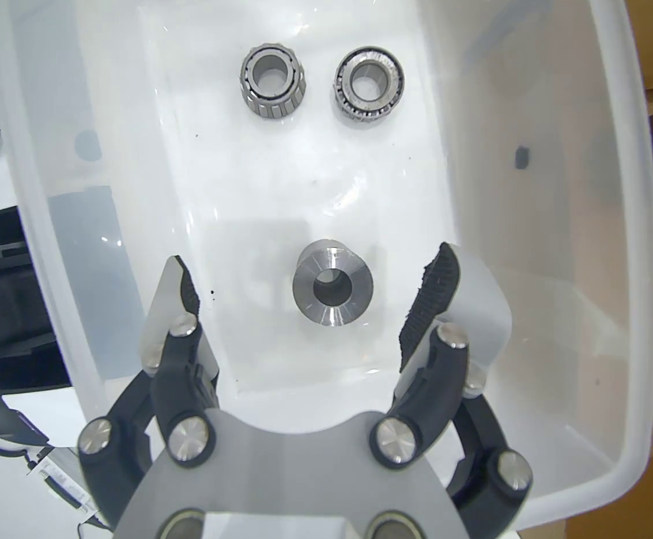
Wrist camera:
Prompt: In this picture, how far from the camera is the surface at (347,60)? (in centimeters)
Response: 14.1 cm from the camera.

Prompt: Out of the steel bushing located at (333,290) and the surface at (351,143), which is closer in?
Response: The steel bushing located at (333,290), it seems.

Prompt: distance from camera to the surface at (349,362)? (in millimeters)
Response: 191 mm or so.

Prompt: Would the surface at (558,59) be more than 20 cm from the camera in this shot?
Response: No.

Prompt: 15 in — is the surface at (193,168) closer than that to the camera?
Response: Yes.

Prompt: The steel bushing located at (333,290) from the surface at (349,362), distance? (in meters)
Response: My estimate is 0.078 m.

